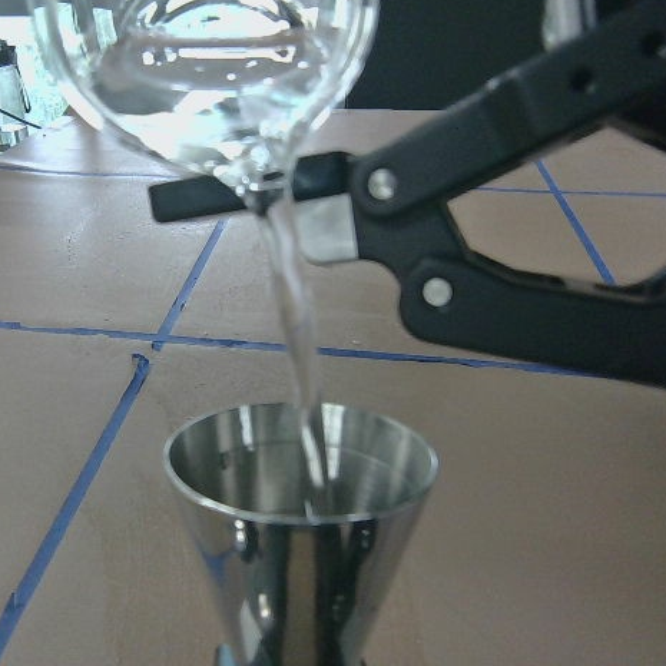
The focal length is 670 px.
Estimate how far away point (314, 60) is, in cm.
12.1
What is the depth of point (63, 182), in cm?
91.6
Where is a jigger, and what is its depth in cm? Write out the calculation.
Location: (300, 579)
Endpoints: (191, 534), (408, 534)
Span in the image = 408 - 191 = 217 px
Physical span ≈ 6.0 cm
Distance = focal length * physical span / span in the image = 670 * 6.0 / 217 = 18.5 cm
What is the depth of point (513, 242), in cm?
70.9
